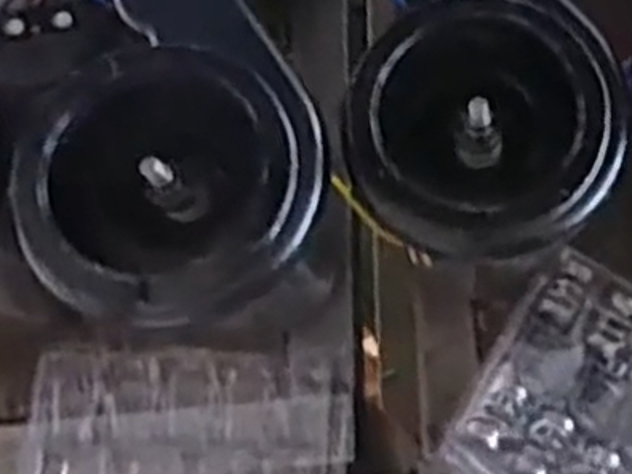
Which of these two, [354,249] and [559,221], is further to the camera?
[354,249]

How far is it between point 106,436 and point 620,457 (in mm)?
270

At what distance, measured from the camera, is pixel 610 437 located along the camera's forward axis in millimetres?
527

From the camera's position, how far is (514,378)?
54.1cm

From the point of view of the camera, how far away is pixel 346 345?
23.00 inches

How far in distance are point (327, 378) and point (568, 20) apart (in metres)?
0.236

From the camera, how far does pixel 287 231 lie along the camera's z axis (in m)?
0.431

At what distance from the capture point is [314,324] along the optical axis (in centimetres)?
58.5

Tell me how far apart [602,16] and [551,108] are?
0.224 meters

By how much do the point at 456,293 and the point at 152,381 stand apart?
0.168 meters

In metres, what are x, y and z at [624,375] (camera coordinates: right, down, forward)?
(0.164, 0.075, 0.536)

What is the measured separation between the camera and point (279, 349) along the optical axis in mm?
584

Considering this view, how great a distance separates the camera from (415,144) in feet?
1.539

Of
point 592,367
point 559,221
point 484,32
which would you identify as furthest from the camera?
point 592,367

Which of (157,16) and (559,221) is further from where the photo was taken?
(157,16)

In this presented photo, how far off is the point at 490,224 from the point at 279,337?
20.0 cm

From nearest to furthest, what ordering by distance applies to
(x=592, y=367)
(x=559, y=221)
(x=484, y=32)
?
1. (x=559, y=221)
2. (x=484, y=32)
3. (x=592, y=367)

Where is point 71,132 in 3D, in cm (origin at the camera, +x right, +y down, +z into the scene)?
(-9.6, -4.4, 44.3)

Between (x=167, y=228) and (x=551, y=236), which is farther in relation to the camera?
(x=167, y=228)

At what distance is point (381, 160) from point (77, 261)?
124mm

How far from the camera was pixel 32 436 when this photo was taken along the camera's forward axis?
1.938ft

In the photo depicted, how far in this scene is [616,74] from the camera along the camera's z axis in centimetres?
42.4

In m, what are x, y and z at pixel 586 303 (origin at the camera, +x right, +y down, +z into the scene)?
(0.147, 0.037, 0.548)
